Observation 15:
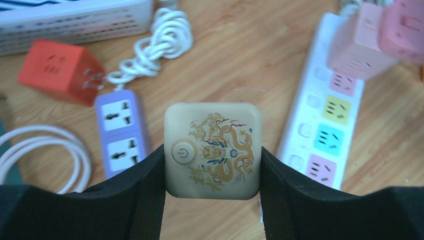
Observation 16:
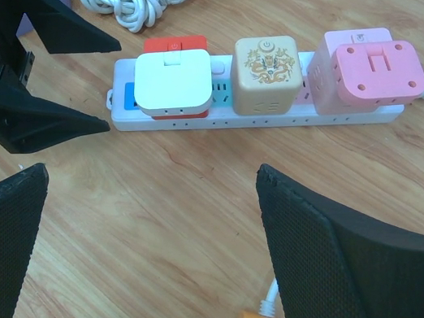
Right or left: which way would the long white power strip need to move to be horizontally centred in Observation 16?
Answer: right
